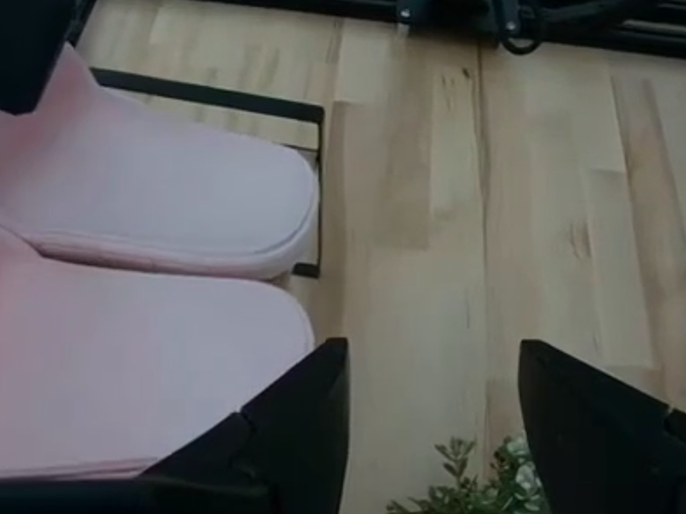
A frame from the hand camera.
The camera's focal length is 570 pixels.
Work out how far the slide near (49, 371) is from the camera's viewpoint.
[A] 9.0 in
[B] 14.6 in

A

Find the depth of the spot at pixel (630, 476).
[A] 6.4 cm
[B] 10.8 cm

A

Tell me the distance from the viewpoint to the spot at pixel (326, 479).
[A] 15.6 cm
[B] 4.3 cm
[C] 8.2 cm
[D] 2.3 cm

C

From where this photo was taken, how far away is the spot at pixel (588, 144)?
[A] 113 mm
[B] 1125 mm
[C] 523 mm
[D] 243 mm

C

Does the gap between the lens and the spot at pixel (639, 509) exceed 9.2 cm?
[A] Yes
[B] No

B

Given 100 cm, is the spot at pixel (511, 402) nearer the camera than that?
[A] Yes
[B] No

A

